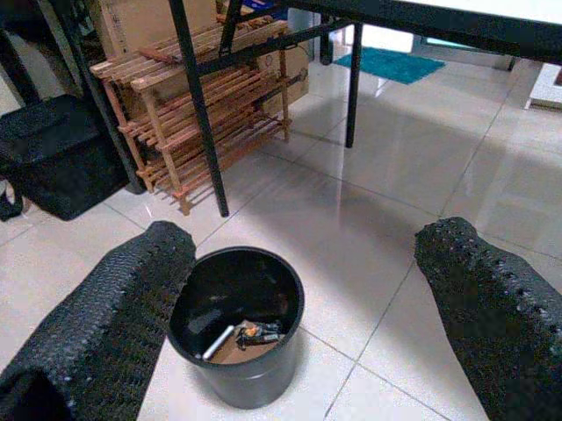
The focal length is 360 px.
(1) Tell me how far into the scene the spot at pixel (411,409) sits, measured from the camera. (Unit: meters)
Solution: 0.696 metres
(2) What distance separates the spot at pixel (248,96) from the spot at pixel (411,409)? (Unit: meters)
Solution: 1.010 metres
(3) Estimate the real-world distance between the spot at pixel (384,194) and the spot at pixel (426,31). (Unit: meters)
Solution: 0.837 metres
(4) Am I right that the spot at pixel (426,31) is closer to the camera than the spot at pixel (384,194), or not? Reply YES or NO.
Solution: YES
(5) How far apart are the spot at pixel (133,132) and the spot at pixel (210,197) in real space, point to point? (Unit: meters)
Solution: 0.311 metres
